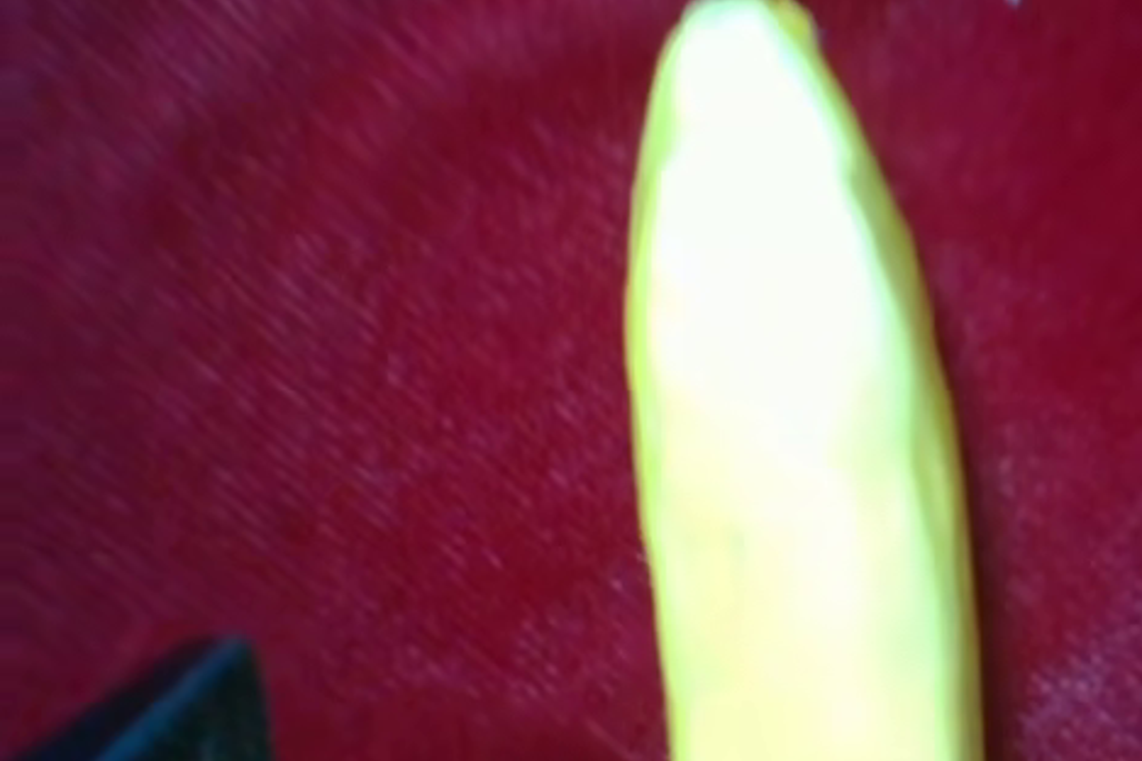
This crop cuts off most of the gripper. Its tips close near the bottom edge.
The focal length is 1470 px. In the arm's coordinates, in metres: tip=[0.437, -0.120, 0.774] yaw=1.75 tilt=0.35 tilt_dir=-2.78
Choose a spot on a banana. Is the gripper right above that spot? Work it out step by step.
Banana: at (796, 471)
Going straight down, the gripper lands at: (837, 666)
Offset right in the picture ≈ -0.004 m
Offset up in the picture ≈ 0.018 m
Picture right, in the arm's axes = (cos(yaw), sin(yaw)) = (cos(1.75), sin(1.75)) = (-0.178, 0.984)
Picture up, in the arm's axes = (-sin(yaw), cos(yaw)) = (-0.984, -0.178)
Move = offset right × picture right + offset up × picture up = -0.004 × (-0.178, 0.984) + 0.018 × (-0.984, -0.178) = (-0.017, -0.007) m
Goal = tip + move = (0.437, -0.120) + (-0.017, -0.007) = (0.420, -0.127) m
Length of the move = √((-0.017)² + (-0.007)²) = 0.018 m
Lined up (within 0.02 m)? 0.018 < 0.02, so yes
